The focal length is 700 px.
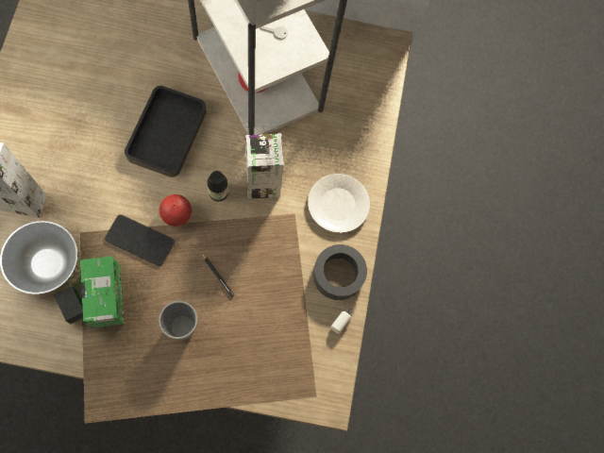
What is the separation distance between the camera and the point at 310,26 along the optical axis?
1.452 m

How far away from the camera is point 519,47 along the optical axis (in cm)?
262.9

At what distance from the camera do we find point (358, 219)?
1.582 m

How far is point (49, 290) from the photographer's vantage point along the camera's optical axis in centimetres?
144.1

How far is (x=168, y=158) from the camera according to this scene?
5.261ft

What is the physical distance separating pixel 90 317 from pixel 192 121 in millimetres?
515

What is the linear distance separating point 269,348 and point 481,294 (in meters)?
1.077

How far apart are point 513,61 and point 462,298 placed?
939mm

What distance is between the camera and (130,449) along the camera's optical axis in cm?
211.6

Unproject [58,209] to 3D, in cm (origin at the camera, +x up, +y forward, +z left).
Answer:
(3.9, 155.3, 54.4)

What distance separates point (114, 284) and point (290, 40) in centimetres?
62.1

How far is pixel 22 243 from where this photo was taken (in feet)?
4.923

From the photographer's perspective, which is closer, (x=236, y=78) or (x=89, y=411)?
(x=89, y=411)

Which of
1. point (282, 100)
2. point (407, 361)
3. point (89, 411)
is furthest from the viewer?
point (407, 361)

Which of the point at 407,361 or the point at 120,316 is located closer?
the point at 120,316

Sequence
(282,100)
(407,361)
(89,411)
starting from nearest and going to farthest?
1. (89,411)
2. (282,100)
3. (407,361)

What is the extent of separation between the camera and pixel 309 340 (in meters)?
1.506

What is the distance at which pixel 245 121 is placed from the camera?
1.631 metres

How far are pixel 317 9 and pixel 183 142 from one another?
48.1cm

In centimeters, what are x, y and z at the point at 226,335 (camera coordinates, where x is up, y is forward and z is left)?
(-23.4, 149.7, 16.3)

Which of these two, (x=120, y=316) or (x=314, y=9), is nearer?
(x=120, y=316)

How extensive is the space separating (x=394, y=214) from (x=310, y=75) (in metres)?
0.830

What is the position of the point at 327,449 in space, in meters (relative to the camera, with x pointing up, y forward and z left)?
(-0.691, 2.156, -0.077)
